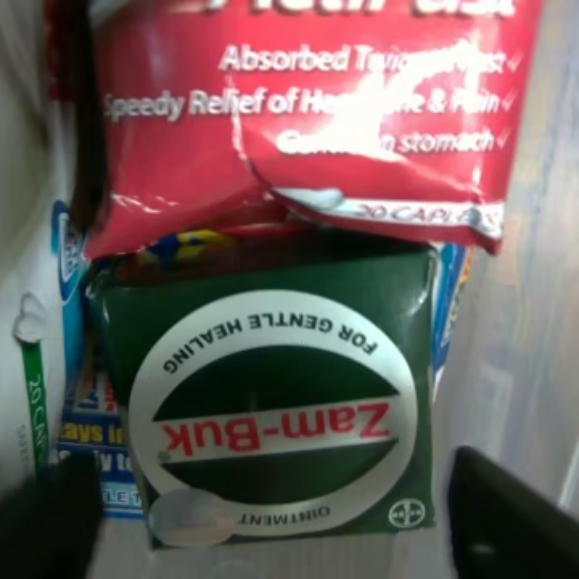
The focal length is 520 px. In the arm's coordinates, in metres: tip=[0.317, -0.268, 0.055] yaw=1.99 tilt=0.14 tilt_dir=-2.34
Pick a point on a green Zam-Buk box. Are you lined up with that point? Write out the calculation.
Green Zam-Buk box: pixel (266, 336)
Spot straight below the gripper: (259, 456)
Error right in the image ~ 0.001 m
Error up in the image ~ 0.025 m
Image right, in the arm's axes = (cos(yaw), sin(yaw)) = (cos(1.99), sin(1.99)) = (-0.407, 0.913)
Image up, in the arm's axes = (-sin(yaw), cos(yaw)) = (-0.913, -0.407)
Move = error right * image right + error up * image up = 0.001 * (-0.407, 0.913) + 0.025 * (-0.913, -0.407) = (-0.023, -0.009) m
Target = tip + move = (0.317, -0.268) + (-0.023, -0.009) = (0.294, -0.277) m
Length of the move = sqrt((-0.023)**2 + (-0.009)**2) = 0.025 m
Lined up (within 0.02 m)? 0.025 >= 0.02, so no
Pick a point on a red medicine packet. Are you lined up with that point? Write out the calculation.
Red medicine packet: pixel (327, 106)
Spot straight below the gripper: (259, 456)
Error right in the image ~ 0.009 m
Error up in the image ~ 0.063 m
Image right, in the arm's axes = (cos(yaw), sin(yaw)) = (cos(1.99), sin(1.99)) = (-0.407, 0.913)
Image up, in the arm's axes = (-sin(yaw), cos(yaw)) = (-0.913, -0.407)
Move = error right * image right + error up * image up = 0.009 * (-0.407, 0.913) + 0.063 * (-0.913, -0.407) = (-0.061, -0.017) m
Target = tip + move = (0.317, -0.268) + (-0.061, -0.017) = (0.256, -0.285) m
Length of the move = sqrt((-0.061)**2 + (-0.017)**2) = 0.063 m
Lined up (within 0.02 m)? 0.063 >= 0.02, so no
